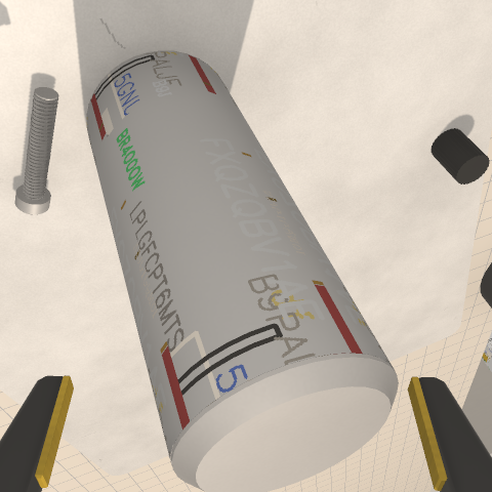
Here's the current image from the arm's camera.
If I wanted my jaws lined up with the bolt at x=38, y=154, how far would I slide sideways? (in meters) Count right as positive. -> -0.070
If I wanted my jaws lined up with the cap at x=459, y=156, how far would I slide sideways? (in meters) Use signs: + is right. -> 0.099
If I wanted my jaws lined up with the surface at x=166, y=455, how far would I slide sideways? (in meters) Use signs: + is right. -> -0.052
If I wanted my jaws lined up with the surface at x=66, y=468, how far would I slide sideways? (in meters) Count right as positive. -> -0.116
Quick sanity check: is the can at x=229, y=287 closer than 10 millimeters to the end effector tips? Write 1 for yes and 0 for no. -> 0
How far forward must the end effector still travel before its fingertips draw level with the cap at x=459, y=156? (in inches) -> 5.6
